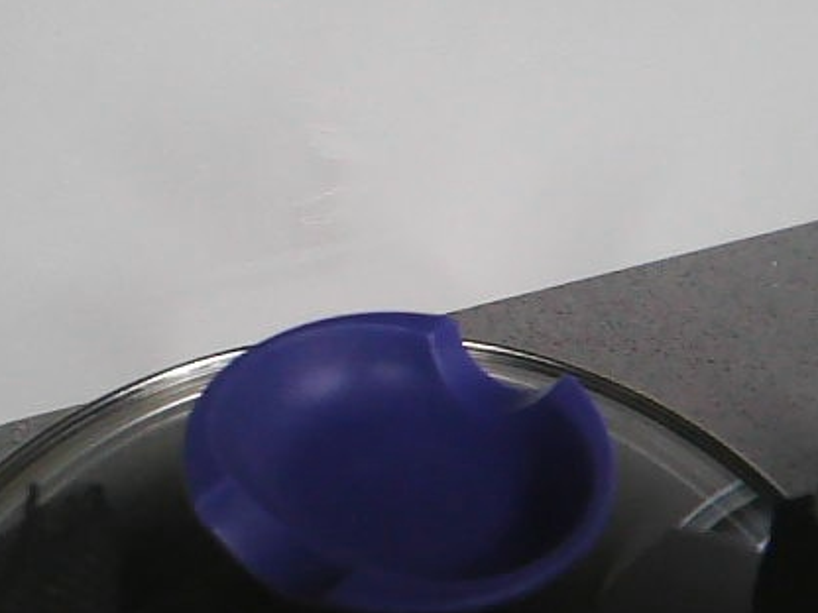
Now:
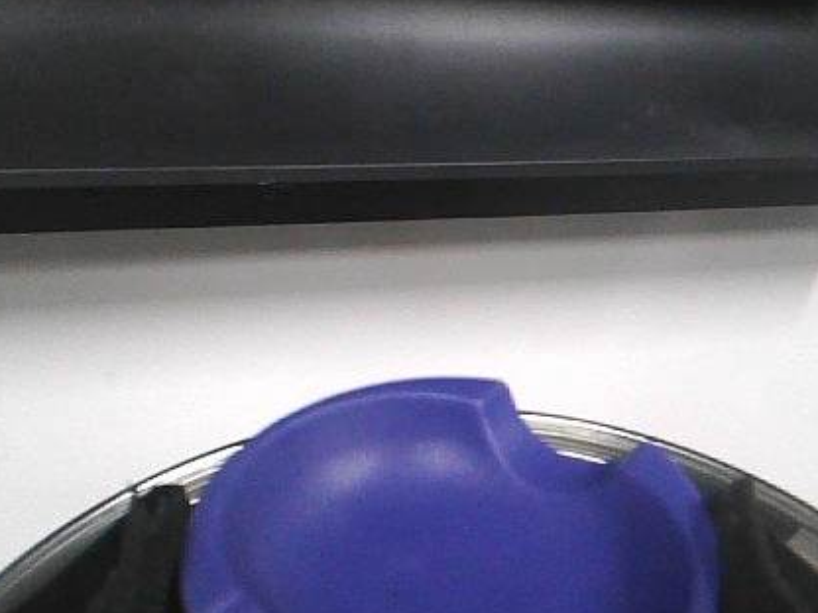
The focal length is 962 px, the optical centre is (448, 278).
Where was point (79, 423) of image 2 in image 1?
out of view
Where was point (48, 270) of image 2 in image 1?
out of view
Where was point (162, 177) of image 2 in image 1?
out of view
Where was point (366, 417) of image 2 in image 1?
moved
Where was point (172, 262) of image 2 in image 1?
out of view
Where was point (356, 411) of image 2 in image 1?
moved
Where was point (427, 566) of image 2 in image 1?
moved
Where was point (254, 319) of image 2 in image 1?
out of view
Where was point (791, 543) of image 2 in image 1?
on the gripper
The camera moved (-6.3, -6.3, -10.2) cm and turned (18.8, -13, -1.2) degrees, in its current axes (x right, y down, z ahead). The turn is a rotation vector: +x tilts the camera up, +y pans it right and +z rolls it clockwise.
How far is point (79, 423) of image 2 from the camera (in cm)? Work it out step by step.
Same point in image 1: out of view, so can't triangulate
Depth ≈ 41.7 cm
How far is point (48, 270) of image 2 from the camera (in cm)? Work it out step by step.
Same point in image 1: out of view, so can't triangulate
Depth ≈ 39.8 cm
